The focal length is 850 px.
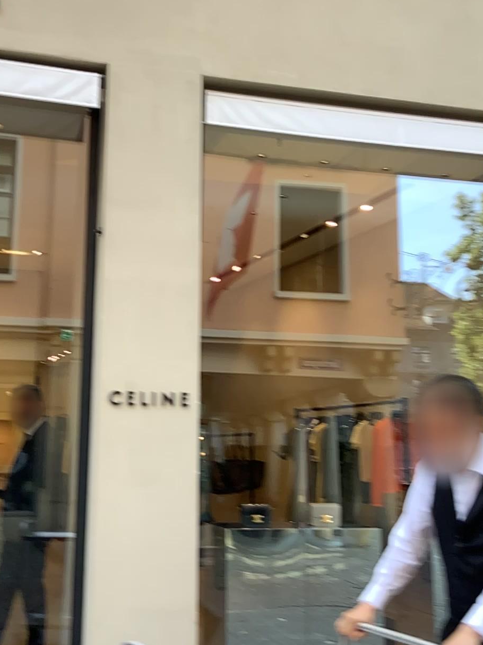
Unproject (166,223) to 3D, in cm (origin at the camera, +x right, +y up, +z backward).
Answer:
(-41, 54, -461)

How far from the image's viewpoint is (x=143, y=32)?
15.9 ft

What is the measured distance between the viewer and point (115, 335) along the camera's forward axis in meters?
4.44

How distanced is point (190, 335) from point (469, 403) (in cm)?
205

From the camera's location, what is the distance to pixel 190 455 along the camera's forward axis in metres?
4.50

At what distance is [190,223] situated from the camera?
4.67m

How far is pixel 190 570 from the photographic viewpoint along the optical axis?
440cm

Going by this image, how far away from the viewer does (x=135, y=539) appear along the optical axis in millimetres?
4319

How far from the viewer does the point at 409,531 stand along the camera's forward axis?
298 cm

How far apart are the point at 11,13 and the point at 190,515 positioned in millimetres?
2920

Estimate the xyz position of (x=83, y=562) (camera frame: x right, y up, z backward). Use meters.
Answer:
(-0.80, -1.21, -4.24)

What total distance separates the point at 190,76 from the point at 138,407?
191cm

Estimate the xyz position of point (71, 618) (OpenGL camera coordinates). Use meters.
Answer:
(-0.85, -1.48, -4.23)

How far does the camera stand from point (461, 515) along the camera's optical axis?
2818 millimetres

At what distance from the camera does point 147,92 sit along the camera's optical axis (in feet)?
15.5
